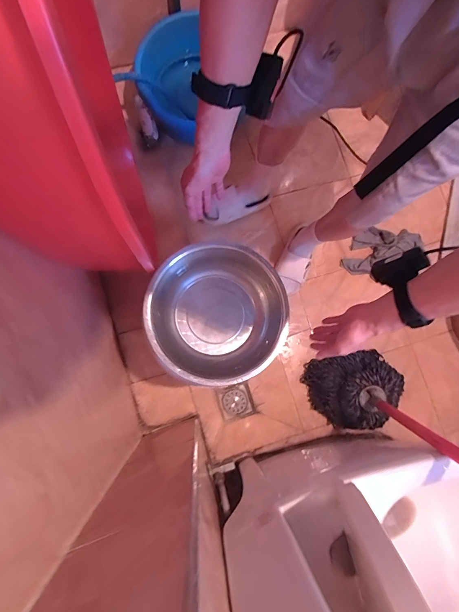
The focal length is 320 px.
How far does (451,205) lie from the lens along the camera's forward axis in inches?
46.68

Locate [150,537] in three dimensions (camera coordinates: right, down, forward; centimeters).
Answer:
(-9.1, 26.8, 35.3)

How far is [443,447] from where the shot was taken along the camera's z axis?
62.6 cm

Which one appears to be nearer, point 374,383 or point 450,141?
point 450,141

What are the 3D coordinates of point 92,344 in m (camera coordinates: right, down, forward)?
(-0.344, 0.098, 0.776)

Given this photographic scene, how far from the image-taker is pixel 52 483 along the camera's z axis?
0.38 meters

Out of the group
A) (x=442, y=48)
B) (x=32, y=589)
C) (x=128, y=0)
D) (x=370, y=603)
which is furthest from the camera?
(x=128, y=0)

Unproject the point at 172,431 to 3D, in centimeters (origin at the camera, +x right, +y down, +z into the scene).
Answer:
(-17.9, 39.7, 97.9)

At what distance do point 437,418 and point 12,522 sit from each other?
118.3 cm

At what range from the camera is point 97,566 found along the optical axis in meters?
0.33

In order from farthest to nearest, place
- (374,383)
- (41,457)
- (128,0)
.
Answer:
1. (128,0)
2. (374,383)
3. (41,457)

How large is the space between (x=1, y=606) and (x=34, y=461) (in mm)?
134

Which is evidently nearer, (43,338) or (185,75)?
(43,338)

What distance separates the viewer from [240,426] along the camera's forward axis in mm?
1005

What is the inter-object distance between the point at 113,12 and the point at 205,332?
1114mm

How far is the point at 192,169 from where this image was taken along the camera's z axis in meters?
0.49

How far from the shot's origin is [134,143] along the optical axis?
3.712ft

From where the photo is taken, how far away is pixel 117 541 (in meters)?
0.37

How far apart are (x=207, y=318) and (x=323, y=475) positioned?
1.302 ft

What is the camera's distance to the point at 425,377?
1.12 meters

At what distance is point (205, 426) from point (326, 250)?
721 mm

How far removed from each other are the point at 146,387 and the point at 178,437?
186 millimetres

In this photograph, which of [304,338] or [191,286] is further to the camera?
[304,338]
